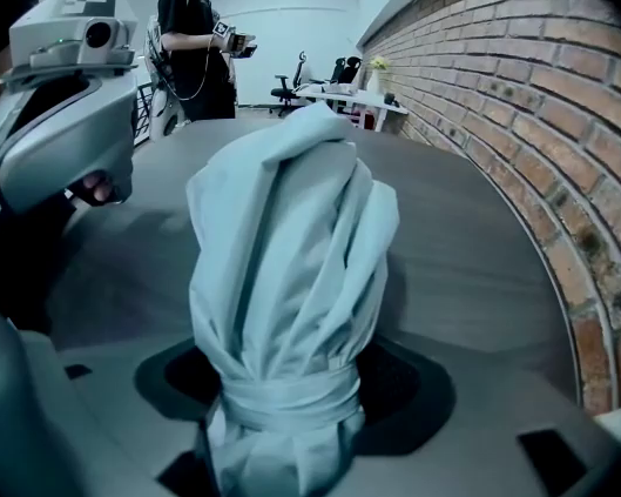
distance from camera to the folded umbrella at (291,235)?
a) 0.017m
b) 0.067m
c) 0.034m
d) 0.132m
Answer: b
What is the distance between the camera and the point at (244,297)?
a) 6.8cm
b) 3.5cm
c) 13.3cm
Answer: a
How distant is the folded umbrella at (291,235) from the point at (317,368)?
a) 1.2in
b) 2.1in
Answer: b
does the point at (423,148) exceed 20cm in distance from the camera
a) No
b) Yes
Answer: b
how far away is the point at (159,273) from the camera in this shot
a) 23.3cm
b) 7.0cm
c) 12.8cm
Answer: c
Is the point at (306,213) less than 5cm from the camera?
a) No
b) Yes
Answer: a
